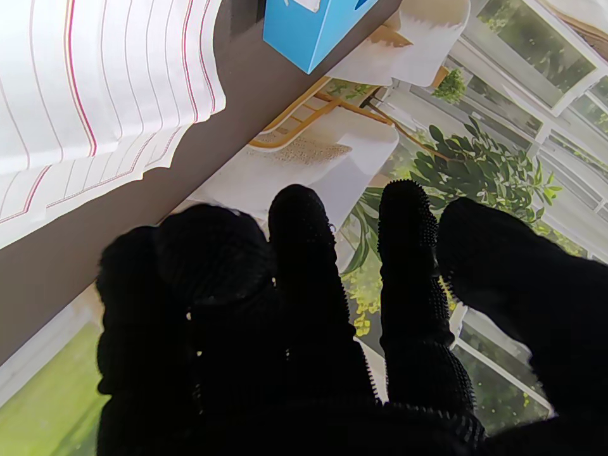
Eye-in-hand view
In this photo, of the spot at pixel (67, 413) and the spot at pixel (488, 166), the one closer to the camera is the spot at pixel (67, 413).
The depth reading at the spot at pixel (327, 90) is 689 mm.
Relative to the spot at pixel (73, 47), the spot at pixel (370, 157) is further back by 449 mm.
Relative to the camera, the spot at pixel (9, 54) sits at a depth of 153 mm.
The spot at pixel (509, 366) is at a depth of 491 mm.
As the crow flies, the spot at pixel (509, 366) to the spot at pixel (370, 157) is 396 mm.
